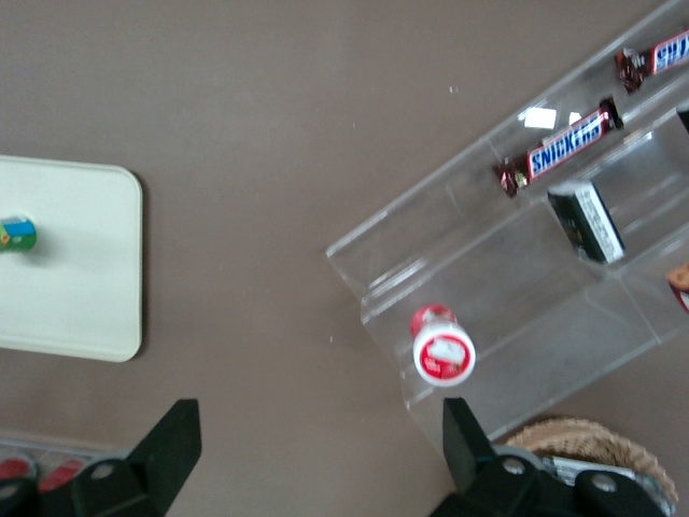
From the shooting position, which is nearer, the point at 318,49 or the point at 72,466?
the point at 318,49

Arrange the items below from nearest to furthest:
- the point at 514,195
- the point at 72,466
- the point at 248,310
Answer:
the point at 514,195 → the point at 248,310 → the point at 72,466

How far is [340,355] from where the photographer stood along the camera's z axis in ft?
1.841

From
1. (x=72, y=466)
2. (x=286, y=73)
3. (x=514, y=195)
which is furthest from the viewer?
(x=72, y=466)

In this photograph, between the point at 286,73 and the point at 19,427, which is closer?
the point at 286,73

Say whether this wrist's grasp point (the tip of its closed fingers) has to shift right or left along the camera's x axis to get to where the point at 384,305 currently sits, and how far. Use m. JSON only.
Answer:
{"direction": "right", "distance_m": 0.056}

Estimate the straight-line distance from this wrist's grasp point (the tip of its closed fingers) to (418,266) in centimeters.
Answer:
39.3

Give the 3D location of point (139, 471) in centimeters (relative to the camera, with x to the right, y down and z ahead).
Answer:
(-5.3, 5.4, 10.4)

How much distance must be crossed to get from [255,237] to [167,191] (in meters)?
0.131

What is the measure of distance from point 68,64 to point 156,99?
12.3 centimetres

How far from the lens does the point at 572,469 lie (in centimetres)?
48.5

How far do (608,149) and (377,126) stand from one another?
0.274 metres

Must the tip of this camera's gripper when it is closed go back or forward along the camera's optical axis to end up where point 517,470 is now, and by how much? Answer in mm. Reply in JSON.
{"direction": "back", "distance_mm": 63}

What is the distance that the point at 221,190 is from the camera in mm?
537

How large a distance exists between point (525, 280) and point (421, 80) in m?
0.280

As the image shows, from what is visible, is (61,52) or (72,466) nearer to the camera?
(61,52)

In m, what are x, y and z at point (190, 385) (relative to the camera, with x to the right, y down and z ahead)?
(-0.226, 0.179, 0.586)

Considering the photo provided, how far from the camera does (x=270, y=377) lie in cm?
57.4

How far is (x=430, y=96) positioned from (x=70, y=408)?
0.667m

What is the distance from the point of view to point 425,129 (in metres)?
0.505

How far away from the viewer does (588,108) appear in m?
0.485

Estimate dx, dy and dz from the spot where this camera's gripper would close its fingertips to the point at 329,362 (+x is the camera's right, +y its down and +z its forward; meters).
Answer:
(-0.017, 0.087, 0.409)

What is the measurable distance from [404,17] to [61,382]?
2.238 ft

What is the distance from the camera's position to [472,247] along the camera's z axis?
523mm

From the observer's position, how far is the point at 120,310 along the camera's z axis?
572 millimetres

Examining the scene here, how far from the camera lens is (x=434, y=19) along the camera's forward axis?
0.484 meters

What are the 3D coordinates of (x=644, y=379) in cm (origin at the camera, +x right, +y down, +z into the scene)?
(38.4, 15.7, 53.5)
